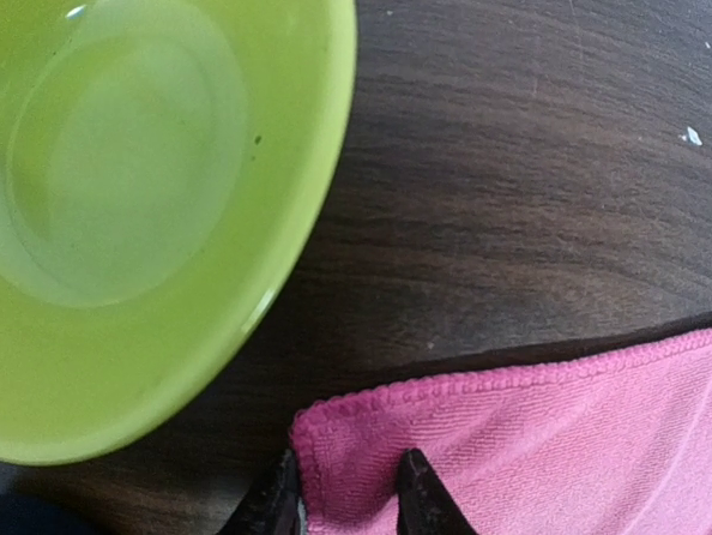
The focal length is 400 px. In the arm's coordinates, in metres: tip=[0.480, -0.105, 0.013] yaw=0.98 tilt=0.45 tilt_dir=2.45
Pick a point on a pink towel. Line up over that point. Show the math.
Pink towel: at (598, 445)
Spot straight below the gripper: (347, 468)
Offset right in the image ~ 0.076 m
Offset up in the image ~ -0.003 m
Image right, in the arm's axes = (cos(yaw), sin(yaw)) = (cos(0.98), sin(0.98)) = (0.557, 0.830)
Image up, in the arm's axes = (-sin(yaw), cos(yaw)) = (-0.830, 0.557)
Move = offset right * image right + offset up * image up = 0.076 * (0.557, 0.830) + (-0.003) * (-0.830, 0.557) = (0.045, 0.061) m
Target = tip + move = (0.480, -0.105) + (0.045, 0.061) = (0.525, -0.044) m
Length of the move = sqrt(0.045**2 + 0.061**2) = 0.076 m
Lined up already (within 0.02 m)? 0.076 >= 0.02, so no
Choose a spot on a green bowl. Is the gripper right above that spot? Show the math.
Green bowl: at (150, 108)
Spot straight below the gripper: (347, 468)
Offset right in the image ~ -0.047 m
Offset up in the image ~ 0.088 m
Image right, in the arm's axes = (cos(yaw), sin(yaw)) = (cos(0.98), sin(0.98)) = (0.557, 0.830)
Image up, in the arm's axes = (-sin(yaw), cos(yaw)) = (-0.830, 0.557)
Move = offset right * image right + offset up * image up = -0.047 * (0.557, 0.830) + 0.088 * (-0.830, 0.557) = (-0.099, 0.010) m
Target = tip + move = (0.480, -0.105) + (-0.099, 0.010) = (0.381, -0.095) m
Length of the move = sqrt((-0.099)**2 + 0.010**2) = 0.100 m
Lined up (within 0.02 m)? 0.100 >= 0.02, so no
